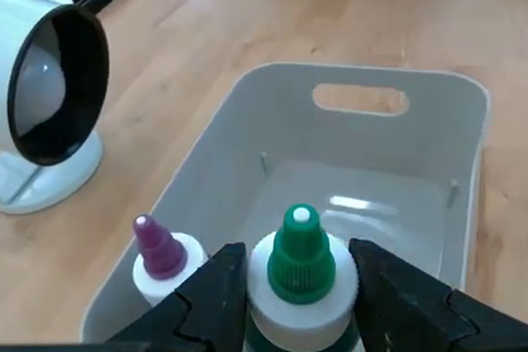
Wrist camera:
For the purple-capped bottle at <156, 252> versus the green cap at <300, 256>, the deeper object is the purple-capped bottle.
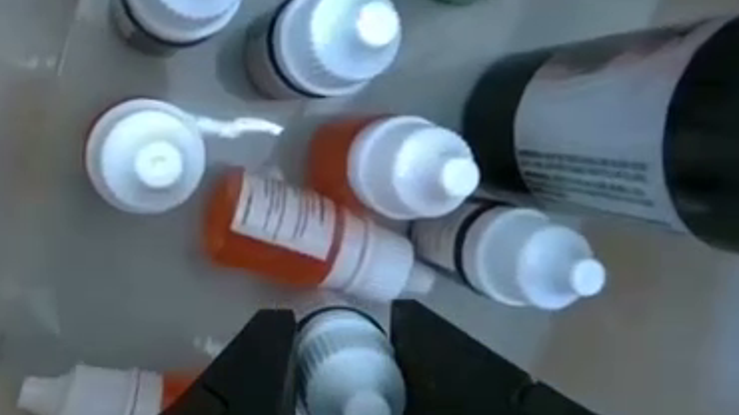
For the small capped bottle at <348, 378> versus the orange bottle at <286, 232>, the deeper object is the orange bottle.
